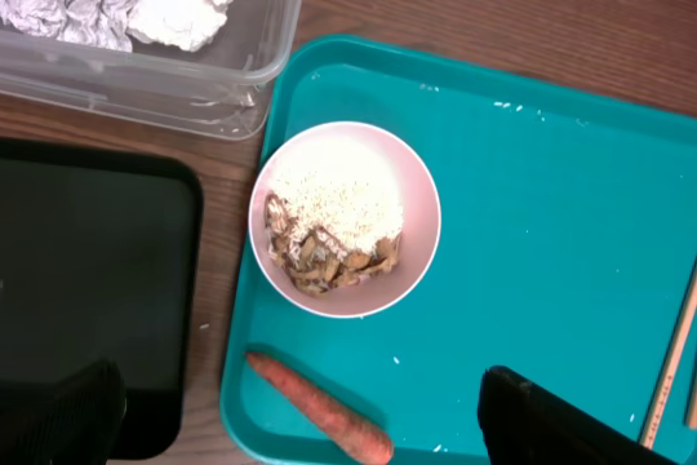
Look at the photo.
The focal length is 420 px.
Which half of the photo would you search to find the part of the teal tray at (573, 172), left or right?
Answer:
Right.
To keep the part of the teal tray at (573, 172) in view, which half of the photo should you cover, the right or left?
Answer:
Left.
